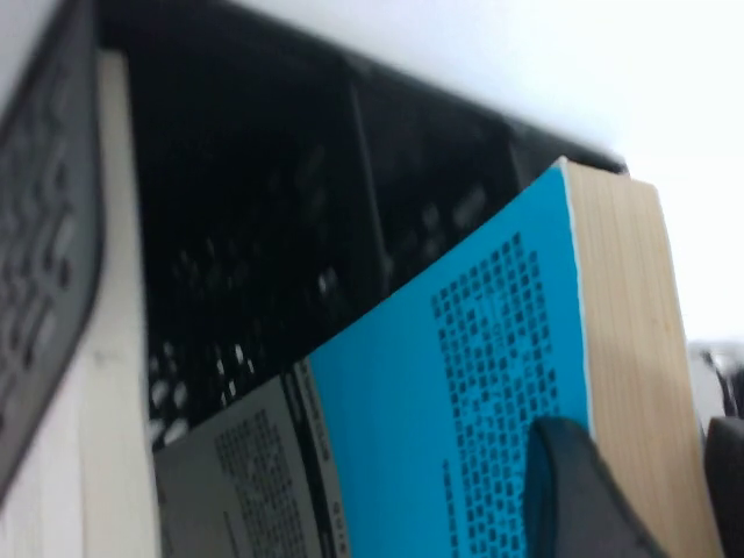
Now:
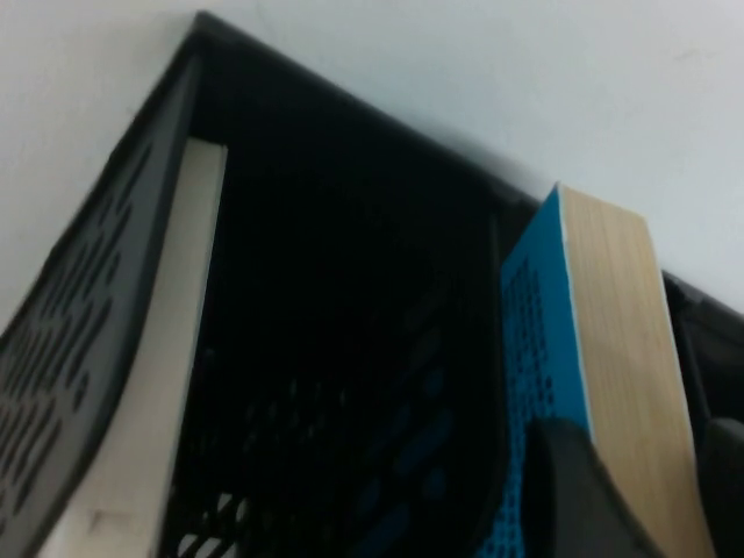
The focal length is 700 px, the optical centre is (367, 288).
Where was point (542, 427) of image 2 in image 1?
on the gripper
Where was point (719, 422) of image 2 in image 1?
on the gripper
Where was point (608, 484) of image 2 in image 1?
on the gripper
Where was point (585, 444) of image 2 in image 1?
on the gripper
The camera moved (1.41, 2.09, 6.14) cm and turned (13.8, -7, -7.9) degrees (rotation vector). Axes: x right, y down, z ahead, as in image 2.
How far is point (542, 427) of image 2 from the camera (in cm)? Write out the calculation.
In image 1: it moves with the camera, so can't triangulate
Depth: about 10.5 cm
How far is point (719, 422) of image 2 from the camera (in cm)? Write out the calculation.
In image 1: it moves with the camera, so can't triangulate
Depth: about 10.9 cm
